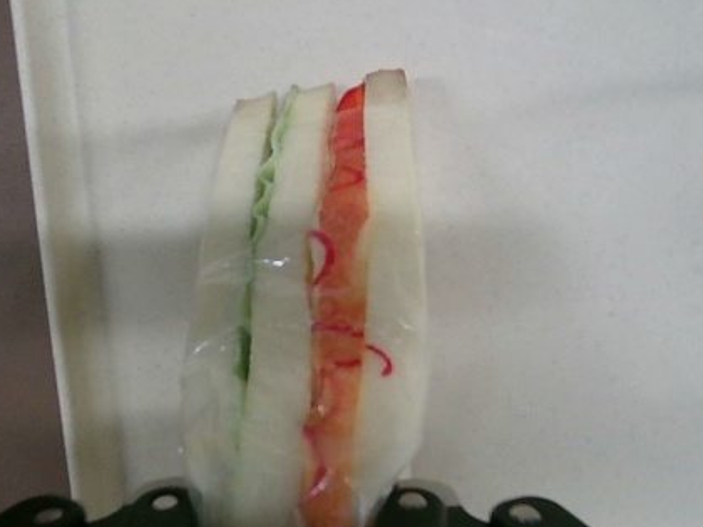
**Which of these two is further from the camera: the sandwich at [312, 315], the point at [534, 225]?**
The point at [534, 225].

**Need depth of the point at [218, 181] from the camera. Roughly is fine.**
Close to 16 centimeters.

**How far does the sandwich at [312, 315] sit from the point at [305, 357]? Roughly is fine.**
Straight line: 1 centimeter.

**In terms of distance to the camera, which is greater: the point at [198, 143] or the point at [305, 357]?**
It's the point at [198, 143].

